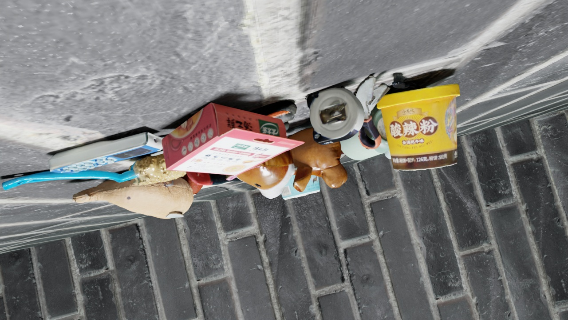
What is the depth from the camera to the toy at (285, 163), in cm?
68.4
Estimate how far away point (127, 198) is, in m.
0.71
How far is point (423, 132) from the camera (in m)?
0.55
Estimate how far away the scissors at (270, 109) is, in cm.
56.8
